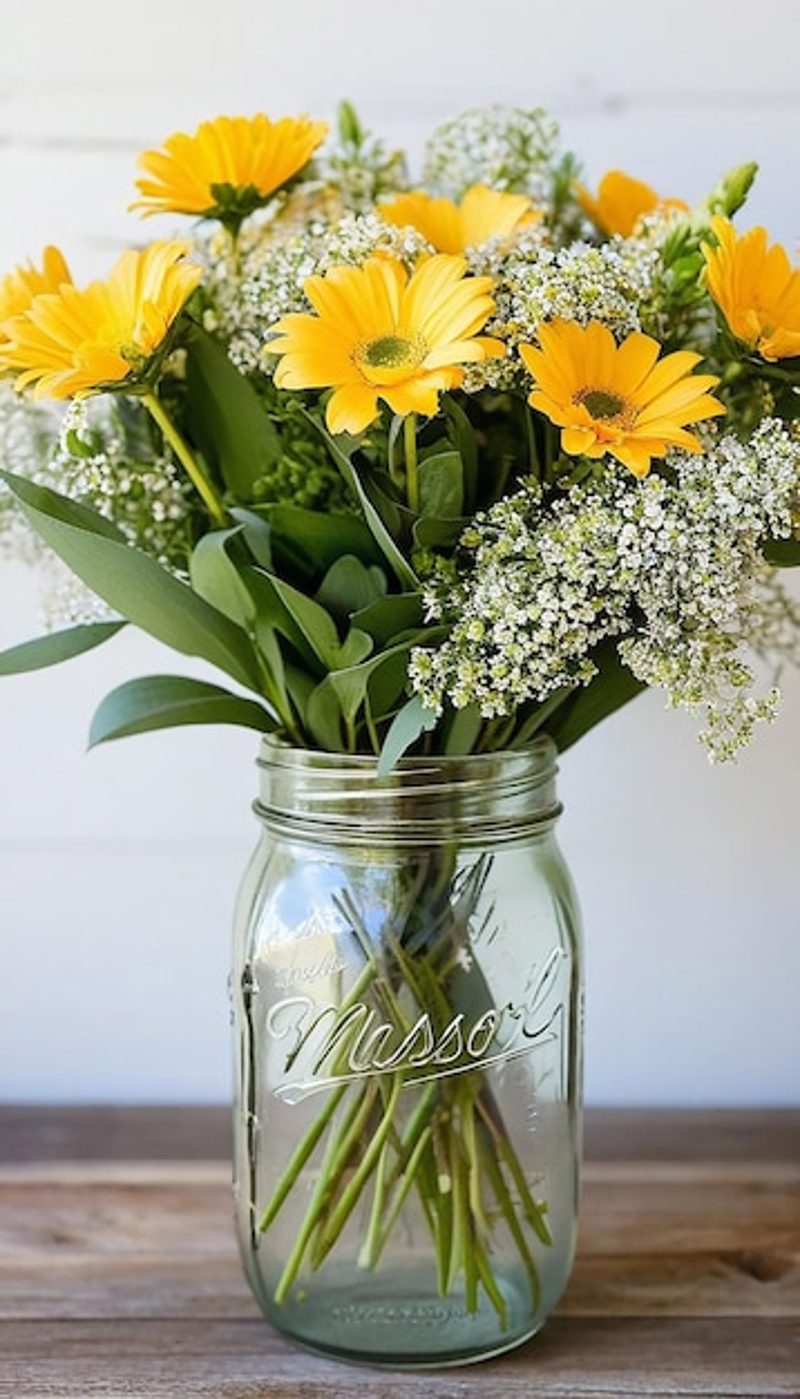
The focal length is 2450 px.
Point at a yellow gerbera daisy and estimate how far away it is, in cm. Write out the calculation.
Position in the image: (385, 336)
Edge pixels: (275, 372), (492, 302)
Size in pixels = √((492 - 275)² + (372 - 302)²) = 228 px
Physical size ≈ 6.0 cm
Depth = focal length × physical size / size in pixels = 2450 × 6.0 / 228 = 64.5 cm
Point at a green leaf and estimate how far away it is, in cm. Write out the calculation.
Position in the image: (173, 707)
Edge pixels: (94, 714), (260, 705)
Size in pixels = √((260 - 94)² + (714 - 705)²) = 166 px
Physical size ≈ 4.9 cm
Depth = focal length × physical size / size in pixels = 2450 × 4.9 / 166 = 72.3 cm
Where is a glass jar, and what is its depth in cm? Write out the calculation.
Position in the image: (407, 1055)
Edge pixels: (407, 760), (407, 1364)
Size in pixels = 1364 - 760 = 604 px
Physical size ≈ 18.0 cm
Depth = focal length × physical size / size in pixels = 2450 × 18.0 / 604 = 73.0 cm
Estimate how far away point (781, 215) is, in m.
0.89
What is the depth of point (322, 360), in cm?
63.7
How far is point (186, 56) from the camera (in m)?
0.88
